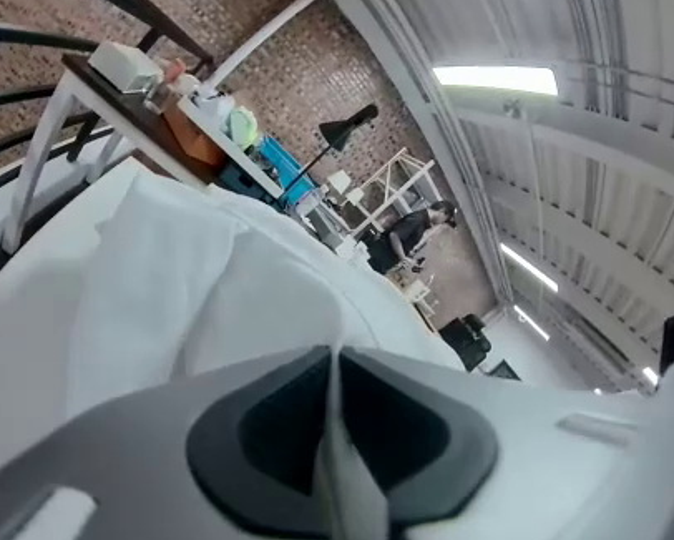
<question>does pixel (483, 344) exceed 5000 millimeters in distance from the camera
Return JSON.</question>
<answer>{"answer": false}</answer>
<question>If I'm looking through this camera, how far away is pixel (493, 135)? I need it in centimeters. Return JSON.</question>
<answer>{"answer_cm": 267.5}</answer>
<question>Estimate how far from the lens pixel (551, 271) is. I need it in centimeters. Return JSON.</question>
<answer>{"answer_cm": 379.5}</answer>
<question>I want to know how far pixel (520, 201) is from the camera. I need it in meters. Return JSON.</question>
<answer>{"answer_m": 3.123}</answer>
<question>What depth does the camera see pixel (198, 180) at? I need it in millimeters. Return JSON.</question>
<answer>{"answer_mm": 589}</answer>
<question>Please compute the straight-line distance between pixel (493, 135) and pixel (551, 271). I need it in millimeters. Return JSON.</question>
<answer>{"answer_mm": 2781}</answer>
